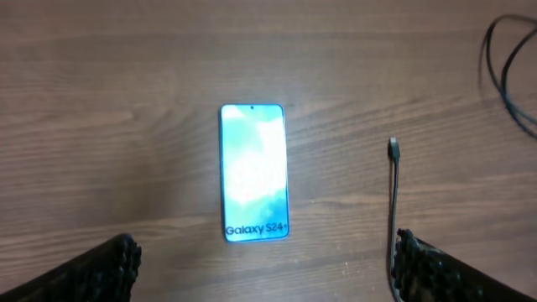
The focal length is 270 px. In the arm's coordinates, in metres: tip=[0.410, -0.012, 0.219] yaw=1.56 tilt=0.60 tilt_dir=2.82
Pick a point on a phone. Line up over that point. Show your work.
Phone: at (254, 171)
Going straight down, the gripper lands at: (229, 201)
Gap right in the picture ≈ 0.029 m
Gap up in the picture ≈ 0.034 m
Picture right, in the arm's axes = (cos(yaw), sin(yaw)) = (cos(1.56), sin(1.56)) = (0.011, 1.000)
Picture up, in the arm's axes = (-sin(yaw), cos(yaw)) = (-1.000, 0.011)
Move = gap right × picture right + gap up × picture up = 0.029 × (0.011, 1.000) + 0.034 × (-1.000, 0.011) = (-0.034, 0.029) m
Goal = tip + move = (0.410, -0.012) + (-0.034, 0.029) = (0.376, 0.017) m
Distance to move = √((-0.034)² + 0.029²) = 0.045 m
Lined up before the move (within 0.02 m)? 0.045 ≥ 0.02, so no
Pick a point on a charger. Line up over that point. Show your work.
Charger: at (393, 151)
Going straight down, the gripper lands at: (229, 201)
Gap right in the picture ≈ 0.211 m
Gap up in the picture ≈ 0.062 m
Picture right, in the arm's axes = (cos(yaw), sin(yaw)) = (cos(1.56), sin(1.56)) = (0.011, 1.000)
Picture up, in the arm's axes = (-sin(yaw), cos(yaw)) = (-1.000, 0.011)
Move = gap right × picture right + gap up × picture up = 0.211 × (0.011, 1.000) + 0.062 × (-1.000, 0.011) = (-0.060, 0.212) m
Goal = tip + move = (0.410, -0.012) + (-0.060, 0.212) = (0.350, 0.200) m
Distance to move = √((-0.060)² + 0.212²) = 0.220 m
Lined up before the move (within 0.02 m)? 0.220 ≥ 0.02, so no
